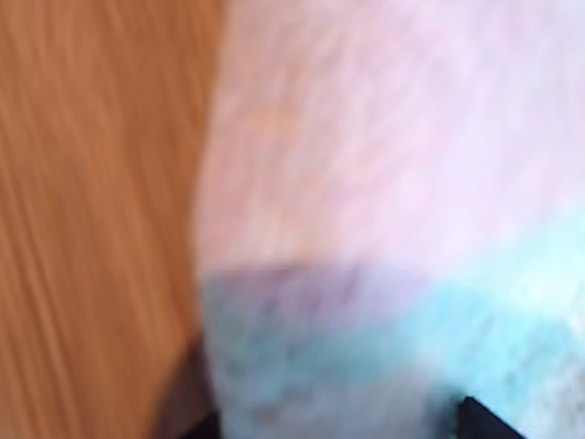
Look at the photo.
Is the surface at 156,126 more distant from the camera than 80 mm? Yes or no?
yes

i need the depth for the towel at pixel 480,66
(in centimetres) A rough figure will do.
15 cm, roughly.

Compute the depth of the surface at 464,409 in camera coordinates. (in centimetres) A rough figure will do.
That's 12 cm.

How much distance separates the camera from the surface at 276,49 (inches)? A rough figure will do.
The depth is 6 in.

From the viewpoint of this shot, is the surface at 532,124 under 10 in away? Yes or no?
yes

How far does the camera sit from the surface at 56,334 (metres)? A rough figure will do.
The camera is 0.16 m from the surface at 56,334.

